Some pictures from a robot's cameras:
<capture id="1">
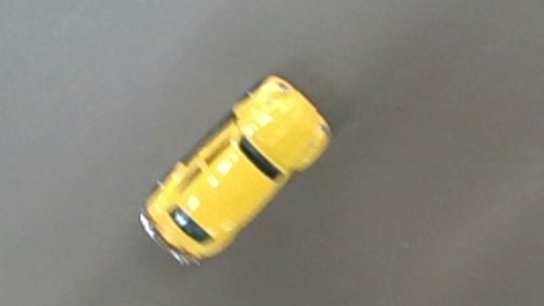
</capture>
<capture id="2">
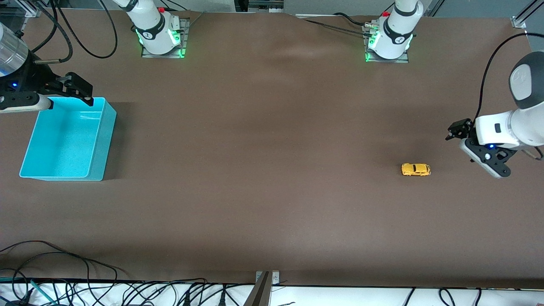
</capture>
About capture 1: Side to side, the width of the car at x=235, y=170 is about 4.6 cm.
